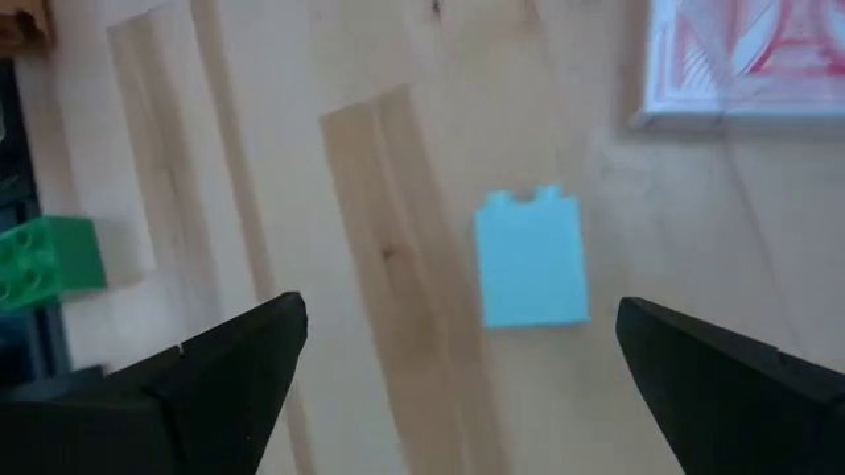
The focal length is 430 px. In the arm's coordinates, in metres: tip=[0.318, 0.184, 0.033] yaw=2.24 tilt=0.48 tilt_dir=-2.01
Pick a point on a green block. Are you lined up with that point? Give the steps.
Green block: pixel (48, 261)
Spot straight below the gripper: (476, 304)
Offset right in the image ≈ -0.173 m
Offset up in the image ≈ 0.013 m
Image right, in the arm's axes = (cos(yaw), sin(yaw)) = (cos(2.24), sin(2.24)) = (-0.620, 0.784)
Image up, in the arm's axes = (-sin(yaw), cos(yaw)) = (-0.784, -0.620)
Move = offset right × image right + offset up × image up = -0.173 × (-0.620, 0.784) + 0.013 × (-0.784, -0.620) = (0.097, -0.144) m
New position = tip + move = (0.318, 0.184) + (0.097, -0.144) = (0.415, 0.040) m
Distance to move = √(0.097² + (-0.144)²) = 0.174 m
Lined up (within 0.02 m)? 0.174 ≥ 0.02, so no
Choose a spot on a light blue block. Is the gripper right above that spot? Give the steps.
Light blue block: pixel (531, 259)
Spot straight below the gripper: (476, 304)
Offset right in the image ≈ 0.018 m
Offset up in the image ≈ 0.014 m
Image right, in the arm's axes = (cos(yaw), sin(yaw)) = (cos(2.24), sin(2.24)) = (-0.620, 0.784)
Image up, in the arm's axes = (-sin(yaw), cos(yaw)) = (-0.784, -0.620)
Move = offset right × image right + offset up × image up = 0.018 × (-0.620, 0.784) + 0.014 × (-0.784, -0.620) = (-0.022, 0.005) m
New position = tip + move = (0.318, 0.184) + (-0.022, 0.005) = (0.296, 0.189) m
Distance to move = √((-0.022)² + 0.005²) = 0.023 m
Lined up (within 0.02 m)? 0.023 ≥ 0.02, so no
